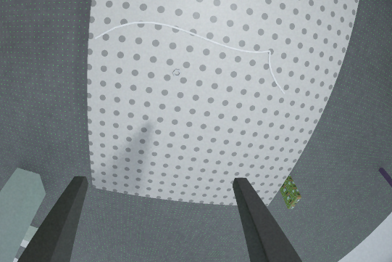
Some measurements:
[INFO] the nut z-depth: 0.374 metres.
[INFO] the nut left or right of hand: Right.
